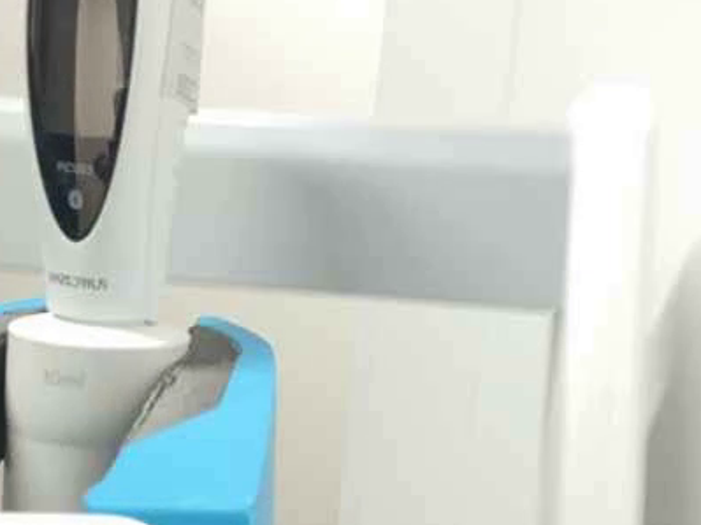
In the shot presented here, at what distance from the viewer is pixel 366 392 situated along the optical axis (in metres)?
0.473

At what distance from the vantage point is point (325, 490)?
1.025 metres

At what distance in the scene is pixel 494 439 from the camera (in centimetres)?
33.0

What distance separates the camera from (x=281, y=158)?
0.216 m

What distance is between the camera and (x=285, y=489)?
1.040 metres

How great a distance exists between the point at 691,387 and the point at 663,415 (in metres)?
0.016

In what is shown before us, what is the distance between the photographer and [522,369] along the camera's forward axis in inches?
12.30

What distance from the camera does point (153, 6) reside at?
0.102 m

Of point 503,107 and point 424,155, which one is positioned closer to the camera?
point 424,155

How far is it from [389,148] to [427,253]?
1.25 inches

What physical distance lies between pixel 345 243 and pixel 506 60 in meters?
0.165

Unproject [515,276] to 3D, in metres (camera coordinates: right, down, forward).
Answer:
(0.045, 0.004, 0.207)

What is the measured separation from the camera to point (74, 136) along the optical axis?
0.106 m

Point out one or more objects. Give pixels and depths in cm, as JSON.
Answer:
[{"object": "white pipette", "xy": [106, 262], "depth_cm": 11.1}]

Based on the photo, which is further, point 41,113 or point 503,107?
point 503,107

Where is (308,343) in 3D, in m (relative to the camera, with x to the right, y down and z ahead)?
(-0.056, 0.107, 1.005)

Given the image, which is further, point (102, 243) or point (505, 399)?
point (505, 399)

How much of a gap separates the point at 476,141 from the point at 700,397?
106 millimetres
